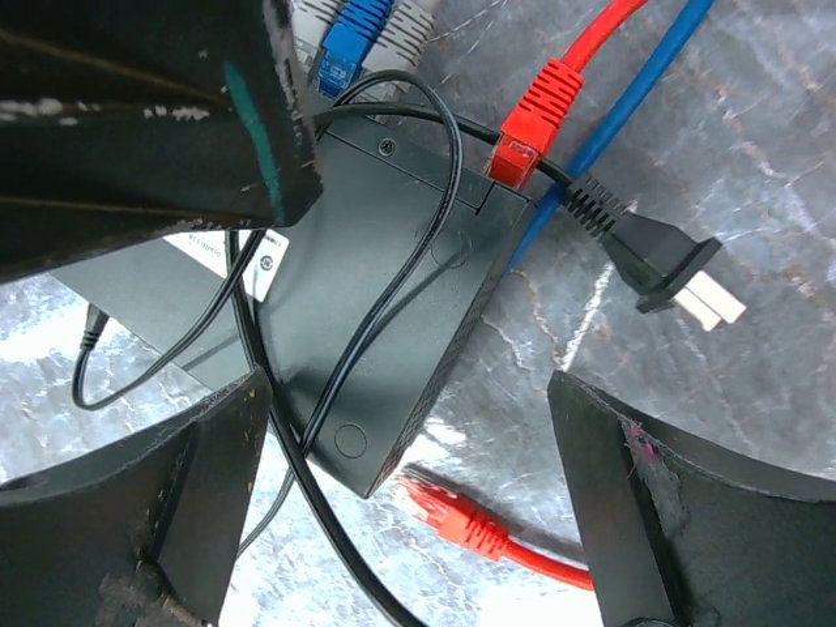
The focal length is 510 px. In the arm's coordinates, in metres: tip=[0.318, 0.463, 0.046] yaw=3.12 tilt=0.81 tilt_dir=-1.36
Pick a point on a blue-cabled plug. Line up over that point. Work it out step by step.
Blue-cabled plug: pixel (349, 39)
Going straight down, the gripper lands at: (408, 386)
Error right in the picture ≈ -0.019 m
Error up in the picture ≈ 0.102 m
Picture right, in the arm's axes = (cos(yaw), sin(yaw)) = (cos(3.12), sin(3.12)) = (-1.000, 0.022)
Picture up, in the arm's axes = (-sin(yaw), cos(yaw)) = (-0.022, -1.000)
Move = error right * picture right + error up * picture up = -0.019 * (-1.000, 0.022) + 0.102 * (-0.022, -1.000) = (0.017, -0.102) m
New position = tip + move = (0.318, 0.463) + (0.017, -0.102) = (0.335, 0.361) m
Distance to move = sqrt(0.017^2 + (-0.102)^2) = 0.103 m
Lined up to begin with (within 0.02 m)? 0.103 >= 0.02, so no
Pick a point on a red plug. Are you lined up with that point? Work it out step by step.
Red plug: pixel (460, 521)
Going straight down, the gripper lands at: (408, 386)
Error right in the picture ≈ 0.012 m
Error up in the picture ≈ -0.051 m
Picture right, in the arm's axes = (cos(yaw), sin(yaw)) = (cos(3.12), sin(3.12)) = (-1.000, 0.022)
Picture up, in the arm's axes = (-sin(yaw), cos(yaw)) = (-0.022, -1.000)
Move = error right * picture right + error up * picture up = 0.012 * (-1.000, 0.022) + (-0.051) * (-0.022, -1.000) = (-0.011, 0.051) m
New position = tip + move = (0.318, 0.463) + (-0.011, 0.051) = (0.307, 0.514) m
Distance to move = sqrt((-0.011)^2 + 0.051^2) = 0.052 m
Lined up (within 0.02 m)? 0.052 >= 0.02, so no
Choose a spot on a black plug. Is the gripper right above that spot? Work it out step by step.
Black plug: pixel (657, 260)
Going straight down, the gripper lands at: (408, 386)
Error right in the picture ≈ 0.066 m
Error up in the picture ≈ 0.036 m
Picture right, in the arm's axes = (cos(yaw), sin(yaw)) = (cos(3.12), sin(3.12)) = (-1.000, 0.022)
Picture up, in the arm's axes = (-sin(yaw), cos(yaw)) = (-0.022, -1.000)
Move = error right * picture right + error up * picture up = 0.066 * (-1.000, 0.022) + 0.036 * (-0.022, -1.000) = (-0.067, -0.035) m
New position = tip + move = (0.318, 0.463) + (-0.067, -0.035) = (0.251, 0.428) m
Distance to move = sqrt((-0.067)^2 + (-0.035)^2) = 0.076 m
Lined up (within 0.02 m)? 0.076 >= 0.02, so no
